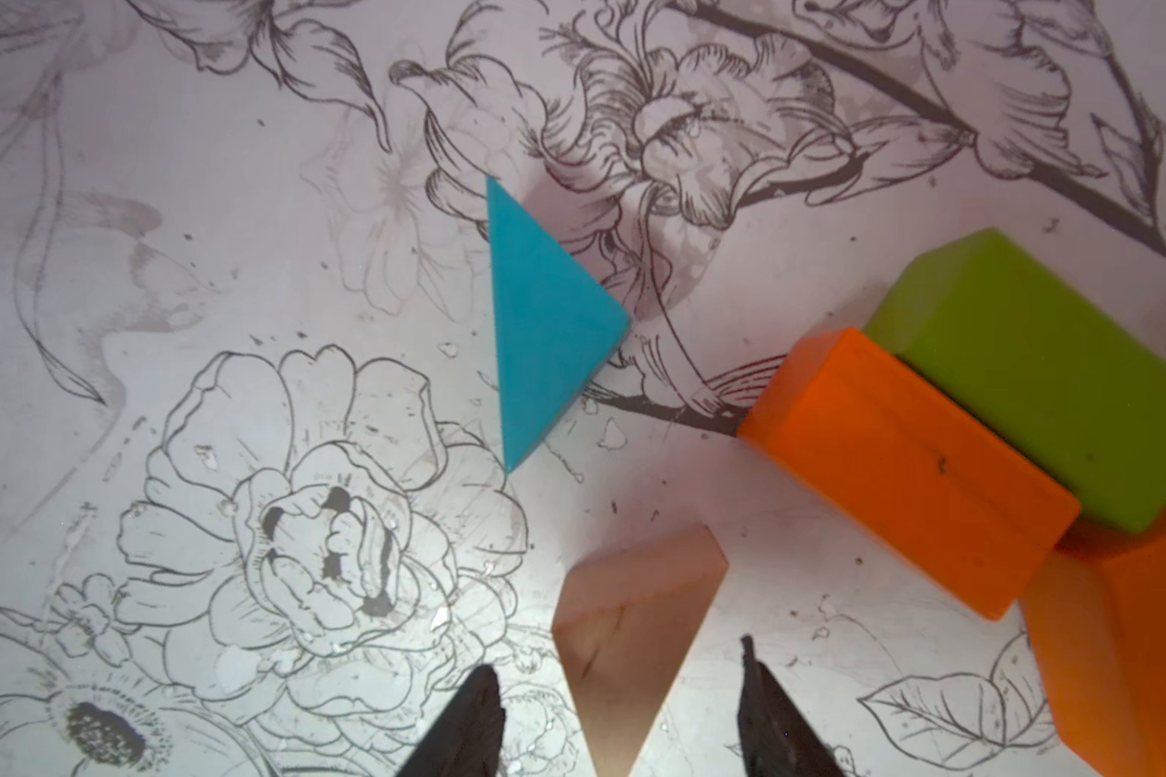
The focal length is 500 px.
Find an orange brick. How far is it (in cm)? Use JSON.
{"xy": [911, 468], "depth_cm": 10.5}
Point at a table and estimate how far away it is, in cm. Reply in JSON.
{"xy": [152, 207], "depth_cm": 13.1}
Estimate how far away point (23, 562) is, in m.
0.137
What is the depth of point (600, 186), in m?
0.129
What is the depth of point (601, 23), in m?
0.126
